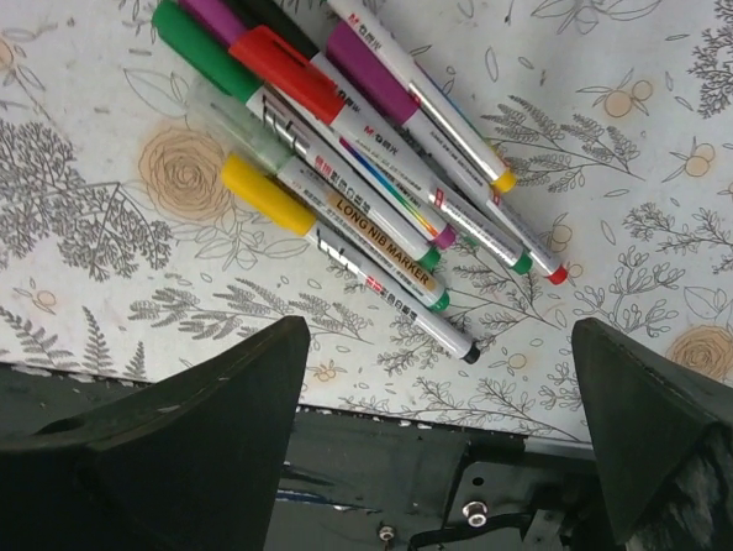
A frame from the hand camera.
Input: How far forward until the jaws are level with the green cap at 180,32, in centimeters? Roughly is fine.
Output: About 10 cm along the axis.
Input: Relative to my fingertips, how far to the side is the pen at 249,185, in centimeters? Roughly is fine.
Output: 8 cm to the left, more or less.
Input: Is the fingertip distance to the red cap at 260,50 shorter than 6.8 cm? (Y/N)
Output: N
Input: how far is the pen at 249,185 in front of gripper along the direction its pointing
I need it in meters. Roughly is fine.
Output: 0.08 m along the approach axis.
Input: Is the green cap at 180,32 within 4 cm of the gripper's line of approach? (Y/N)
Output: N
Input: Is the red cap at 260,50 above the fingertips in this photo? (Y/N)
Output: Y.
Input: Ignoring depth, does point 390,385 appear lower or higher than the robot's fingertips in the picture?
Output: Point 390,385 is lower in the picture.
